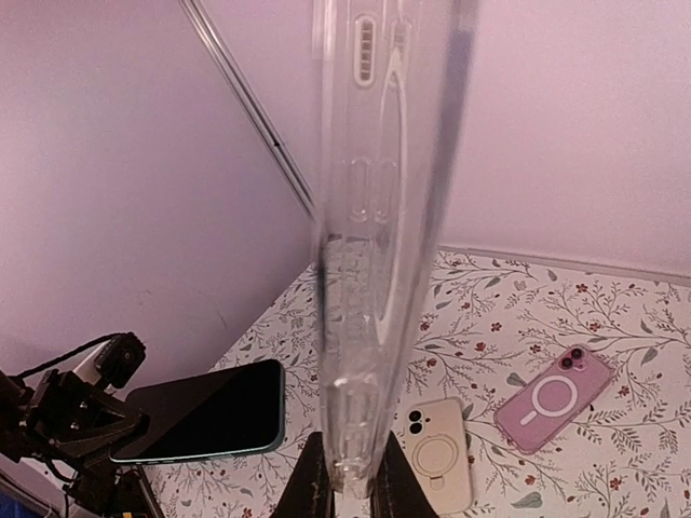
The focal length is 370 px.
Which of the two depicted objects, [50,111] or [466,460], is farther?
[50,111]

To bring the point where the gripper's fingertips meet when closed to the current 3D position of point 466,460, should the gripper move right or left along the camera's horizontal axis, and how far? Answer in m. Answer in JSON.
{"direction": "right", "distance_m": 0.135}

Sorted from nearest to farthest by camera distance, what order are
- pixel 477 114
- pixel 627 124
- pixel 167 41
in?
pixel 627 124, pixel 477 114, pixel 167 41

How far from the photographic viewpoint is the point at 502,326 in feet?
1.633

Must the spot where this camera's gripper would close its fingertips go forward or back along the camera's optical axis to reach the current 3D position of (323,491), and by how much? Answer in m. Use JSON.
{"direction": "back", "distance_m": 0.030}

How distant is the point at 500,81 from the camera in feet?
1.379

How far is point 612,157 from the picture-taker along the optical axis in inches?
14.88

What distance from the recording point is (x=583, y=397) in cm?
34.5

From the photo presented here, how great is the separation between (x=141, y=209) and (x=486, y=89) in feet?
2.182

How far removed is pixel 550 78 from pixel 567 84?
0.077 ft

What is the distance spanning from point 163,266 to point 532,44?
76.6 cm

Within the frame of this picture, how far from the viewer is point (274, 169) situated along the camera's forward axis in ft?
2.871

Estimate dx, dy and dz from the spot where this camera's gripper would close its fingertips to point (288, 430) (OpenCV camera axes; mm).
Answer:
(-92, 217, 432)

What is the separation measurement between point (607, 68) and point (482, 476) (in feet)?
1.603

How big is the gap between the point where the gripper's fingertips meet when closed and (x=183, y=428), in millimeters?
179

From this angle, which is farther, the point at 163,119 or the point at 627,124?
the point at 163,119

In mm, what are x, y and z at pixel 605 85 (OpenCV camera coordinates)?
(304, -202, 328)

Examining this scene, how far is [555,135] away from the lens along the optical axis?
41.9cm

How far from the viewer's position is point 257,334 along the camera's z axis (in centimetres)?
76.6

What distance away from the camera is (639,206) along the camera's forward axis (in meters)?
0.389

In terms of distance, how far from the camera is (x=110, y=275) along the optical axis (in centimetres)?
64.0

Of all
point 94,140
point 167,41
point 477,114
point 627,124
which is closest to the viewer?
point 627,124

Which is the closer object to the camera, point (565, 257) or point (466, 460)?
point (466, 460)

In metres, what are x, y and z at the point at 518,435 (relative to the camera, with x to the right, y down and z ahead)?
(0.196, 0.204, 0.356)

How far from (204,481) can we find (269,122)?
0.757m

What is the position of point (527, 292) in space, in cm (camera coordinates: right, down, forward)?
(27.6, 5.5, 51.8)

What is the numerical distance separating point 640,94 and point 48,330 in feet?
3.350
